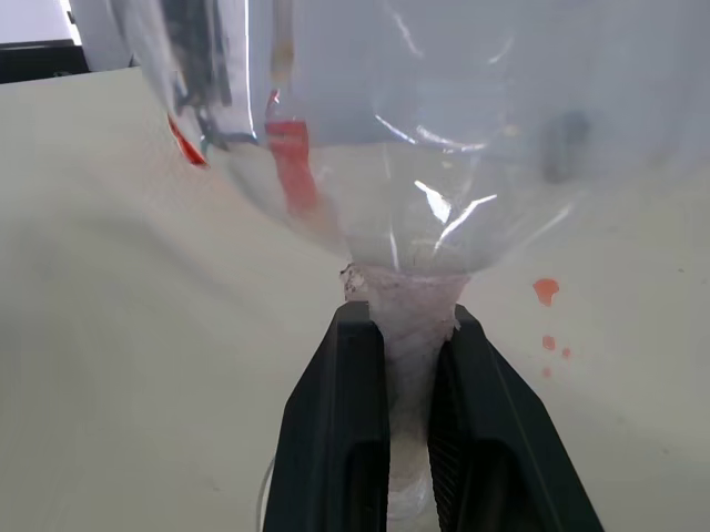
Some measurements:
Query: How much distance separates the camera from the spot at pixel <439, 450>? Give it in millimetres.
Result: 70
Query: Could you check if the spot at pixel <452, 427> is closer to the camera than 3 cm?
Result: No
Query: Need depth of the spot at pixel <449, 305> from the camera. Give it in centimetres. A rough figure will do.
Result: 7
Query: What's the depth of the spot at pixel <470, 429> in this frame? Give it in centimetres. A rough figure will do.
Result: 6
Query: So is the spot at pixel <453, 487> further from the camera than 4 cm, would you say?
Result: Yes
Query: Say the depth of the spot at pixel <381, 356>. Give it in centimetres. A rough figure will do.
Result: 7
